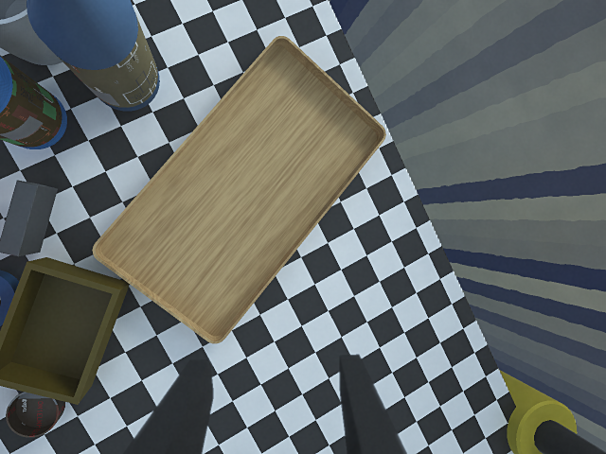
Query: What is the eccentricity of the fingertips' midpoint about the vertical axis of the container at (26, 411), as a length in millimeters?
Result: 240 mm
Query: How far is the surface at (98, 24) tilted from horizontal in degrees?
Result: 63°
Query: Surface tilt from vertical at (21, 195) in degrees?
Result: 90°
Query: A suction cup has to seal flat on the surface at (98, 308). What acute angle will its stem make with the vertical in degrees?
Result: 0°
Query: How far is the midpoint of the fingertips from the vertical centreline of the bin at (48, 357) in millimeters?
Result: 177 mm
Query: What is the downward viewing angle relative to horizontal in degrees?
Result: 78°
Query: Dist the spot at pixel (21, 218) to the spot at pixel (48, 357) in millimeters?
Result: 147 mm
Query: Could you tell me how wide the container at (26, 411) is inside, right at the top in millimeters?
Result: 44 mm
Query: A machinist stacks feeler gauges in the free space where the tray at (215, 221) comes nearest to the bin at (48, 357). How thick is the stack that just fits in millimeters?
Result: 4 mm
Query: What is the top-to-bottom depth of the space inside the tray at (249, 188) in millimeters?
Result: 21 mm
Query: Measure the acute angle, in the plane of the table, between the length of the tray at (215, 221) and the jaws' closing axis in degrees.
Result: 49°
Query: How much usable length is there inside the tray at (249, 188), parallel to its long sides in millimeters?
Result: 297 mm
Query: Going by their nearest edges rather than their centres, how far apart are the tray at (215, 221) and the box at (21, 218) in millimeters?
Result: 52 mm
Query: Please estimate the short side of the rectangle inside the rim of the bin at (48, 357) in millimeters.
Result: 73 mm
